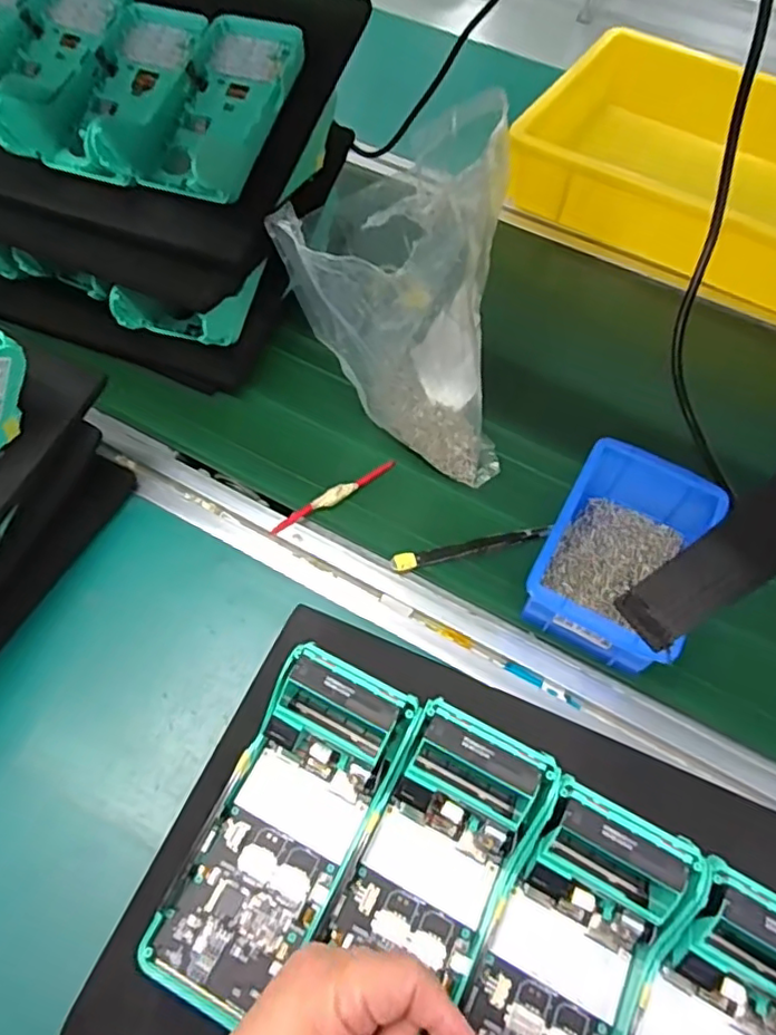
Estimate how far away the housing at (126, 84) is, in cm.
47.9
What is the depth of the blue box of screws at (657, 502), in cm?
45.1
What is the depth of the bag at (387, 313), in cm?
45.1
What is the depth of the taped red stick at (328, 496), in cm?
48.3
